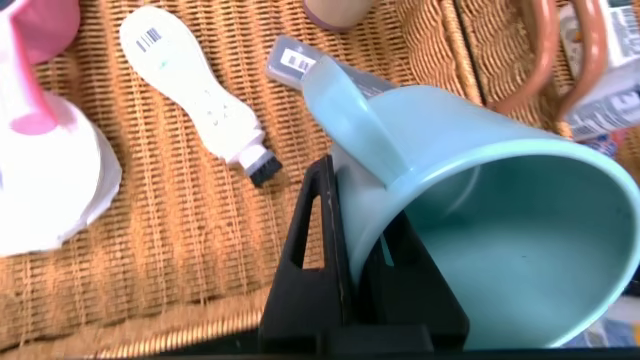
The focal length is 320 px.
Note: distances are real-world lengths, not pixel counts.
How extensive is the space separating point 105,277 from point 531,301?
25.7 cm

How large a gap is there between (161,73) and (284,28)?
0.385 feet

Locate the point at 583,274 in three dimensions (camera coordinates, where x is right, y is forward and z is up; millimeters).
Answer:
(90, 107, -32)

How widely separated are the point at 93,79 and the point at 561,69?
44.5 centimetres

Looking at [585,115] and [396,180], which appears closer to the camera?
[396,180]

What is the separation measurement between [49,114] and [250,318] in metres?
0.167

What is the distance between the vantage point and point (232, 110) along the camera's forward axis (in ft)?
0.745

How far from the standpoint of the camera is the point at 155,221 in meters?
0.242

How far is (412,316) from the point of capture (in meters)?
0.066

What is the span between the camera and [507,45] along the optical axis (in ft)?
0.900

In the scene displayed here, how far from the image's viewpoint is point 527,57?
0.855ft

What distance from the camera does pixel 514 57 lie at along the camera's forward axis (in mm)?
270

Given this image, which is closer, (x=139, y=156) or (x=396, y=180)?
(x=396, y=180)

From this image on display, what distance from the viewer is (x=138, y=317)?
228 mm

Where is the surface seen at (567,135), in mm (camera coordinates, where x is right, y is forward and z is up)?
(196, 247, 33)

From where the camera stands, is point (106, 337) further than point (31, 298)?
No

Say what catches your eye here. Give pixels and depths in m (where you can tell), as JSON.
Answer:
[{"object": "white brush", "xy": [200, 95], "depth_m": 0.226}, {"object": "cup", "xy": [480, 209]}]

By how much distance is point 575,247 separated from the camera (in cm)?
11.0
